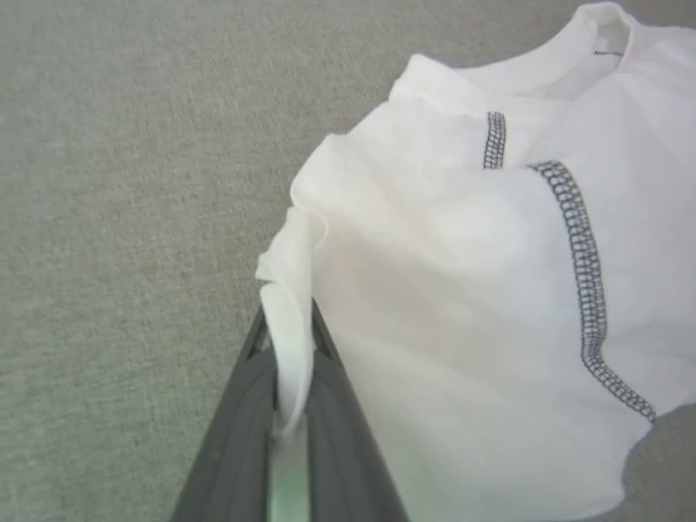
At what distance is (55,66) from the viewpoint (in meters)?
0.145

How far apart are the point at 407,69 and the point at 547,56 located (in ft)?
0.270

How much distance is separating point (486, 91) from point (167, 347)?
17.4cm

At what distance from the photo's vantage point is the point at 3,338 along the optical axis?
4.08 inches

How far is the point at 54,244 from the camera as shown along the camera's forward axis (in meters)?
0.116

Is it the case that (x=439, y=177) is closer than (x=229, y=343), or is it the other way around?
(x=229, y=343)

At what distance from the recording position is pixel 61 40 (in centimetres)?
15.2

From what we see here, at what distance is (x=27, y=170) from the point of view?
0.123m

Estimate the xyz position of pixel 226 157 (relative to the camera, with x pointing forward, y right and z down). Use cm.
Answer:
(14.3, -5.0, -4.3)

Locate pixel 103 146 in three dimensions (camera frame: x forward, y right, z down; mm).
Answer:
(134, -99, -47)

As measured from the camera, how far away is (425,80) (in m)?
0.166

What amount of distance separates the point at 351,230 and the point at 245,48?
0.116 metres

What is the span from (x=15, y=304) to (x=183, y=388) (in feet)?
0.213

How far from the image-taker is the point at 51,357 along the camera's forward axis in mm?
106

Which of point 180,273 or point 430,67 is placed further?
point 430,67

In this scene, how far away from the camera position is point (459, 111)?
164mm
